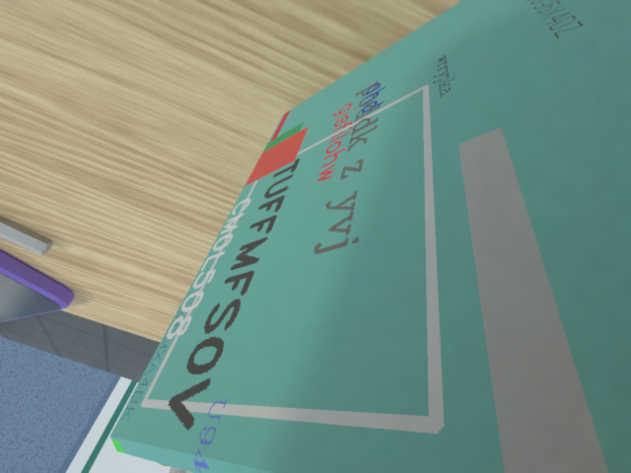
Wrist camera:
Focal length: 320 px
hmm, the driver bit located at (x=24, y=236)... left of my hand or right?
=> left
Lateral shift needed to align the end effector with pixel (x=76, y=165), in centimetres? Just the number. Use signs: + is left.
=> 5.9
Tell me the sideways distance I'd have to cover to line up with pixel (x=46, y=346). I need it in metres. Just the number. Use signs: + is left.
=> 0.229
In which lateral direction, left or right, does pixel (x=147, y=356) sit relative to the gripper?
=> left
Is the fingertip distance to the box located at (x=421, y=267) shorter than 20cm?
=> yes
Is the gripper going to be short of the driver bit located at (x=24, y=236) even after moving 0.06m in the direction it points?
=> no
